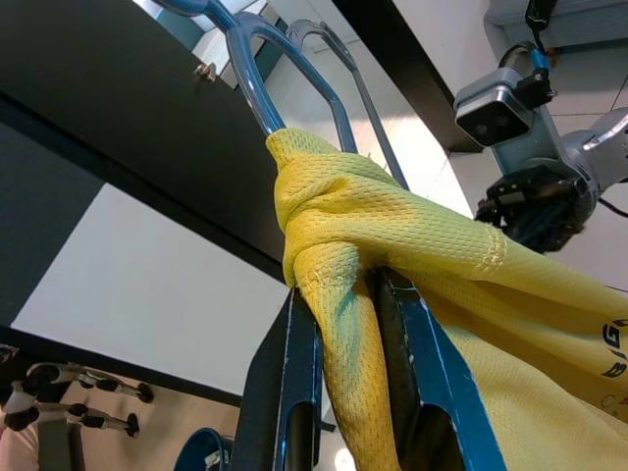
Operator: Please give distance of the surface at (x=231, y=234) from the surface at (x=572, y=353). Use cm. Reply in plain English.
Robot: Straight-line distance, the surface at (x=231, y=234) to the surface at (x=572, y=353): 93.2cm.
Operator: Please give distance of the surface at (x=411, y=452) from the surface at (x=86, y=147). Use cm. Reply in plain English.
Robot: Straight-line distance, the surface at (x=411, y=452) to the surface at (x=86, y=147): 95.9cm.
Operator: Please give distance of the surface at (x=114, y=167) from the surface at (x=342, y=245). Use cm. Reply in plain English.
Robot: Straight-line distance, the surface at (x=114, y=167) to the surface at (x=342, y=245): 91.3cm.
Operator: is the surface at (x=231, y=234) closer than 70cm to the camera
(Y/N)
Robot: N
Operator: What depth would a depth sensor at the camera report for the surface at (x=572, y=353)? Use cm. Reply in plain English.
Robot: The estimated depth of the surface at (x=572, y=353) from the camera is 13.8cm.
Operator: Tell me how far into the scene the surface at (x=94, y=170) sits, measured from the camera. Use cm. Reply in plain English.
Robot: Looking through the camera, the surface at (x=94, y=170) is about 85.2cm away.
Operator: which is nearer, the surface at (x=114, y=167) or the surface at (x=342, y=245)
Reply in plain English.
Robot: From the camera's viewpoint, the closer of the surface at (x=114, y=167) and the surface at (x=342, y=245) is the surface at (x=342, y=245).
